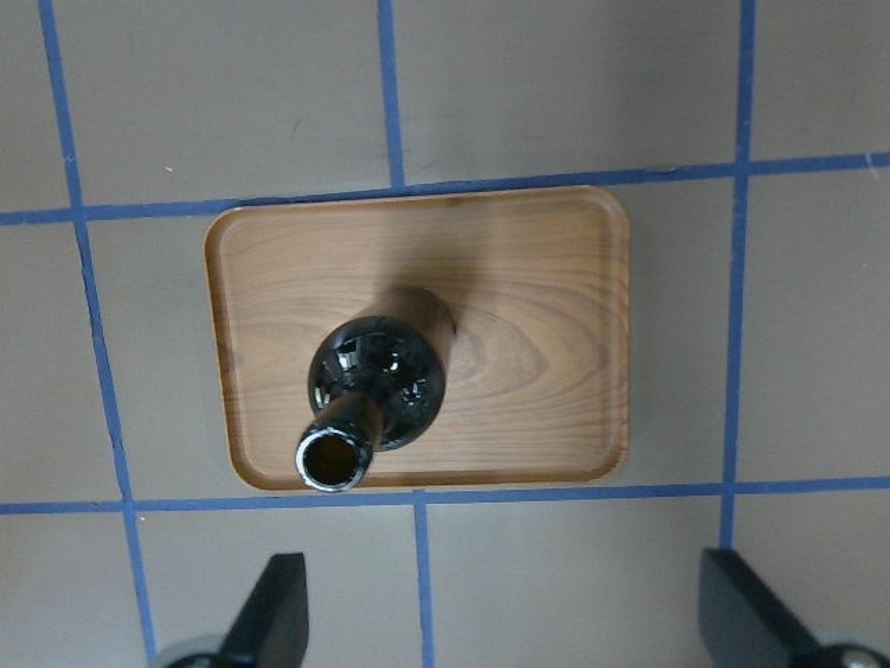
To reach the tray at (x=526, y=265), how far do I go left or right, up or down, forward or back? Reply in plain English.
Answer:
It's 4 cm right, 8 cm up and 32 cm forward.
